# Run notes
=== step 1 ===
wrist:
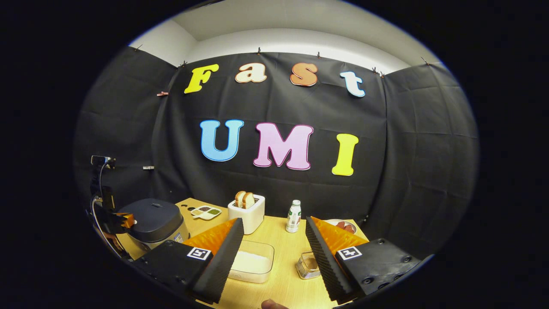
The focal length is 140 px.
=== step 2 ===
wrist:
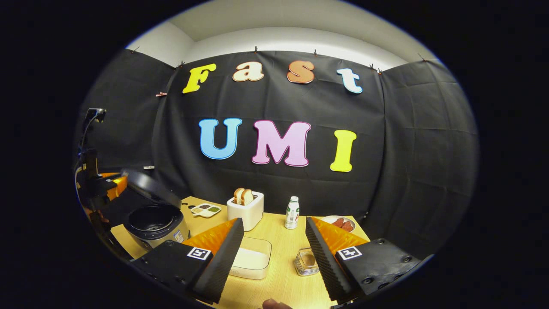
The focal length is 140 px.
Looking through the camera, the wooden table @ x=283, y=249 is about 450 millimeters away.
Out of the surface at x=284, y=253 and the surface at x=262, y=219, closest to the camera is the surface at x=284, y=253.
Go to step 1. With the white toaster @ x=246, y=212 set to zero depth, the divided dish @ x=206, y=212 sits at 137 millimeters.
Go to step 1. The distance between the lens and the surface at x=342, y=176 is 847 millimeters.
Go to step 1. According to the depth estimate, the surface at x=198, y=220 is 585 millimeters from the camera.
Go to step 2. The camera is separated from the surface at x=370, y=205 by 841 millimeters.
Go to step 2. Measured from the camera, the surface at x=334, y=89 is 855 millimeters away.
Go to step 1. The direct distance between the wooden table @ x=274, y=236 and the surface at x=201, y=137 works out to 839 millimeters.
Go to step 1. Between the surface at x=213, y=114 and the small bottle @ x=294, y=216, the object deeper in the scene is the surface at x=213, y=114.
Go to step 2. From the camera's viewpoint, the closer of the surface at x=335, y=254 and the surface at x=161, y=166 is the surface at x=335, y=254.
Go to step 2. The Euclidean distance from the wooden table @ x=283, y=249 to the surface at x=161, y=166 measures 1088 millimeters.
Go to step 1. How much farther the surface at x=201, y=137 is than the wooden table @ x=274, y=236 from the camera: 282 millimeters.
